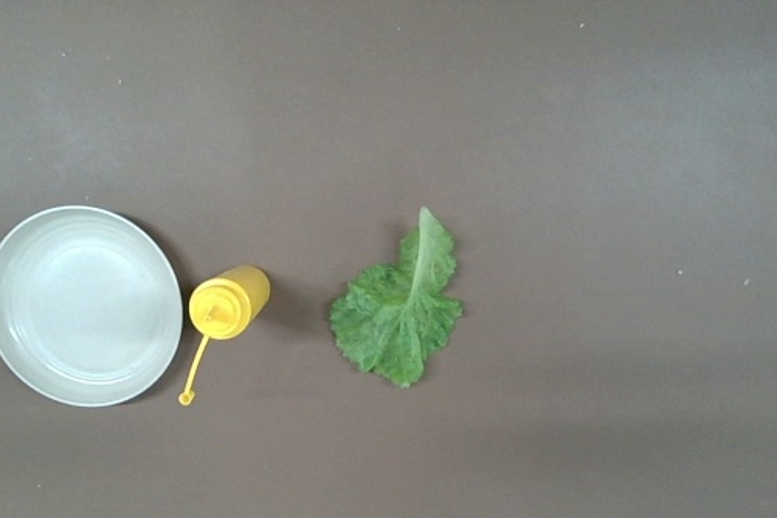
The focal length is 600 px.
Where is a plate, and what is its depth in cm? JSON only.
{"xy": [81, 292], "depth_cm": 59.8}
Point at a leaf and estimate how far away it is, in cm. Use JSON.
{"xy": [391, 320], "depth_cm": 57.8}
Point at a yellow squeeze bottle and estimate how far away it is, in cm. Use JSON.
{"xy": [227, 303], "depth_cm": 44.6}
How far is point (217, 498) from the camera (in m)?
0.638
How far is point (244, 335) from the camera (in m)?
0.606
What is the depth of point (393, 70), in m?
0.555
